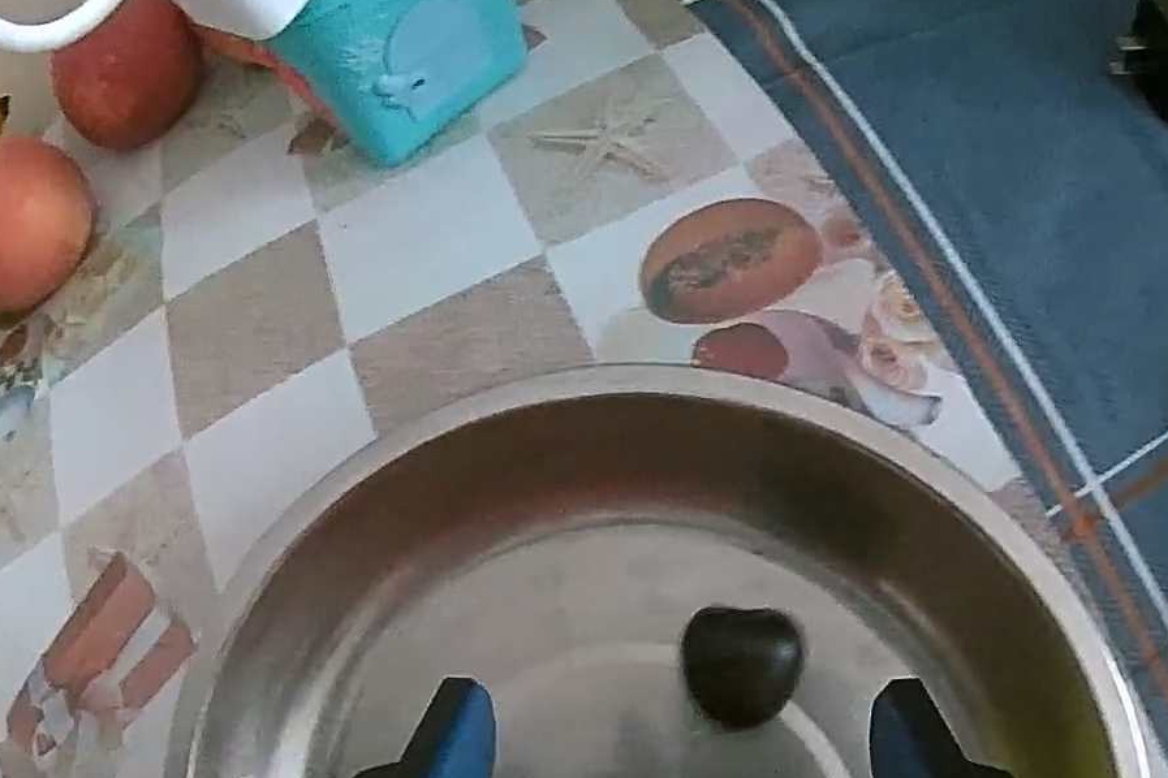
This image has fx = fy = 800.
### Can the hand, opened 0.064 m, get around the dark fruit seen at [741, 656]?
yes

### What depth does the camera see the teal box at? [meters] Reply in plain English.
Seen from the camera, the teal box lies at a depth of 0.205 m.

